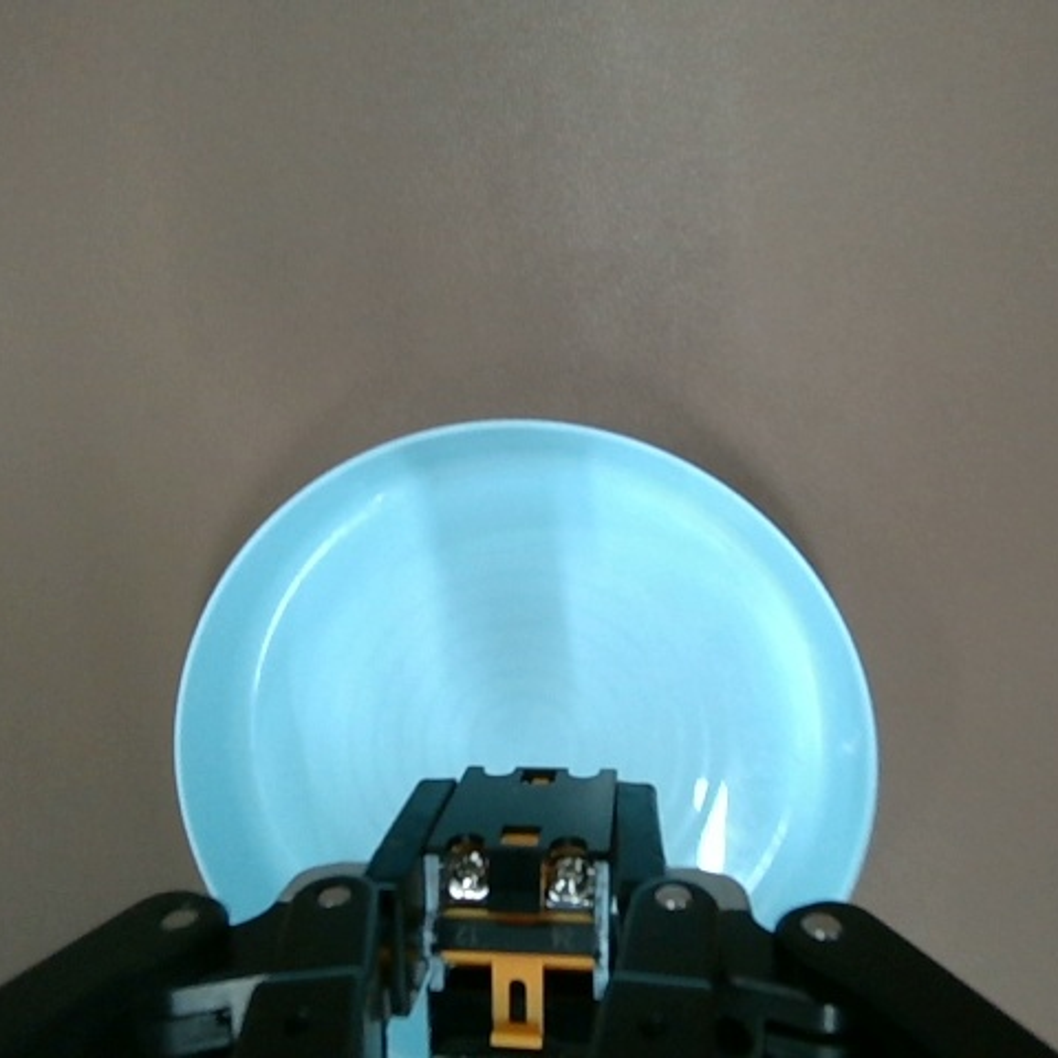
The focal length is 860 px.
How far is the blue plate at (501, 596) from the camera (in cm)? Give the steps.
Actual size ≈ 17.8 cm
Opposite edges: (186, 670), (863, 673)
Apparent size = sqrt((863 - 186)^2 + (673 - 670)^2) = 677 px
Depth = focal length * actual size / apparent size = 860 * 17.8 / 677 = 22.6 cm
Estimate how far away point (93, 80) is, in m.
0.221
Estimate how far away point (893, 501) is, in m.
0.232
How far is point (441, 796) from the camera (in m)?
0.151
